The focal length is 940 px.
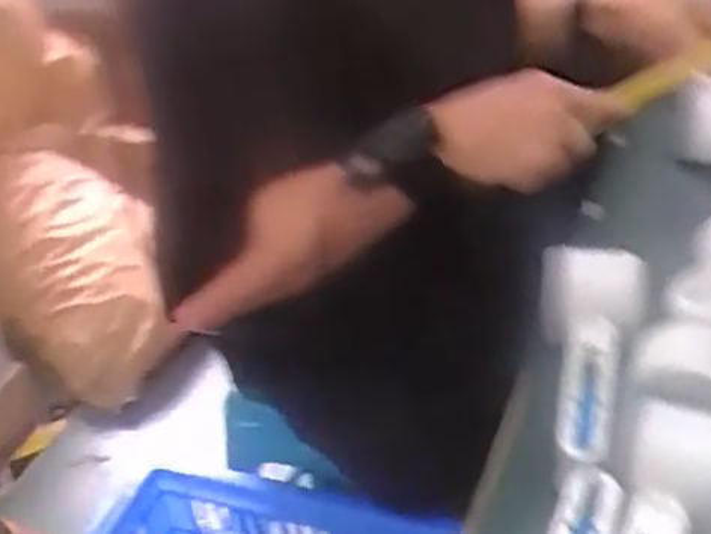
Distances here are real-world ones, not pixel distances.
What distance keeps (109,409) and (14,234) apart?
322mm

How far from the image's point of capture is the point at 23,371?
1518mm

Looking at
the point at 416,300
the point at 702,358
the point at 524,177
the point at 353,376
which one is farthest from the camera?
the point at 353,376

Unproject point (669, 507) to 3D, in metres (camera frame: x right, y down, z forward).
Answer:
(0.143, 0.109, 0.431)

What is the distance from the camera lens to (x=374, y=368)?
0.928 meters

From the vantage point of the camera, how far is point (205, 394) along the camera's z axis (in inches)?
58.69

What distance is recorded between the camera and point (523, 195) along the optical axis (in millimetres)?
715

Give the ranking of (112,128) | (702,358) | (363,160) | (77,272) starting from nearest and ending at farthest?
(702,358), (363,160), (77,272), (112,128)

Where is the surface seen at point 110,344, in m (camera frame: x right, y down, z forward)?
(-0.400, 0.127, 1.523)

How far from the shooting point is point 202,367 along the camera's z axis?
1495 mm

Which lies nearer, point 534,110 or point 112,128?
point 534,110

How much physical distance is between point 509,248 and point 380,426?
29.8 centimetres

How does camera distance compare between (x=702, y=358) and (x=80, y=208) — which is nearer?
(x=702, y=358)

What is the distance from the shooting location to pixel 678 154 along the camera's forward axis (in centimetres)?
72.9

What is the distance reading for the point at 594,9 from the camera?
832 millimetres

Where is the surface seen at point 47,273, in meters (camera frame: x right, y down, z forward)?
(-0.498, 0.011, 1.506)

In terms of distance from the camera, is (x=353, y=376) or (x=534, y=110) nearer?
(x=534, y=110)

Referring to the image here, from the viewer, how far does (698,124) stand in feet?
2.348

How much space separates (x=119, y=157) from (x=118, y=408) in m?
0.496

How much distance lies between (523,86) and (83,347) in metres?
1.072

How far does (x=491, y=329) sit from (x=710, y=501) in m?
0.453

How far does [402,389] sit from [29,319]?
809 millimetres

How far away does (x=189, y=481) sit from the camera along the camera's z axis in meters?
0.946
